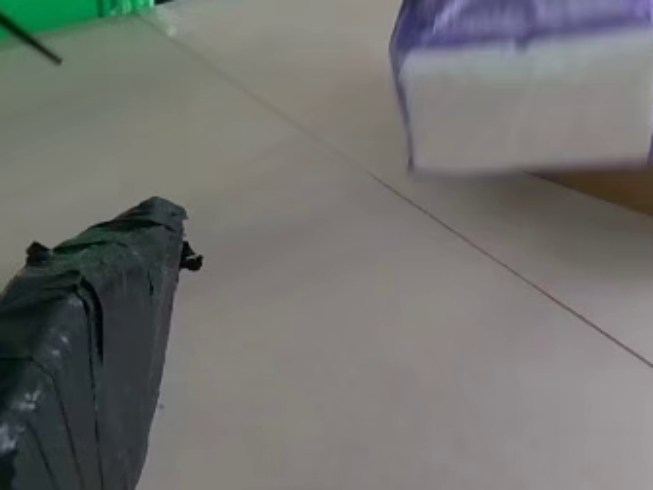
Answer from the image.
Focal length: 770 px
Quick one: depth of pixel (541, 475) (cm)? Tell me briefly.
Seen from the camera, pixel (541, 475) lies at a depth of 30.2cm.
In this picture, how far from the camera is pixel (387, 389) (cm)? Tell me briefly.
Pixel (387, 389) lies at roughly 34.0cm from the camera.
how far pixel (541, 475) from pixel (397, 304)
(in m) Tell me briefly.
A straight line from pixel (541, 475) to pixel (397, 304) would be 0.113m long.
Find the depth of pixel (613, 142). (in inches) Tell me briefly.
Seen from the camera, pixel (613, 142) lies at a depth of 11.5in.
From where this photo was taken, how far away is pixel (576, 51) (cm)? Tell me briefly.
The distance between the lens and pixel (576, 51) is 26.6cm.
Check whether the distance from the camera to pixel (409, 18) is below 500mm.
Yes
